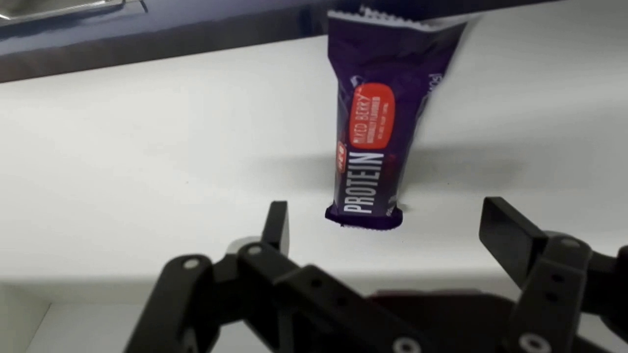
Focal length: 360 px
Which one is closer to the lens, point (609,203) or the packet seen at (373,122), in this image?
packet seen at (373,122)
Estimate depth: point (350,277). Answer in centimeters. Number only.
34
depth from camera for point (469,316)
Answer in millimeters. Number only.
90
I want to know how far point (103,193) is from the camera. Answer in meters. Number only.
0.26
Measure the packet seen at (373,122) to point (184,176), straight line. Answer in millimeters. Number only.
132
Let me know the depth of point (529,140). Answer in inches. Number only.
7
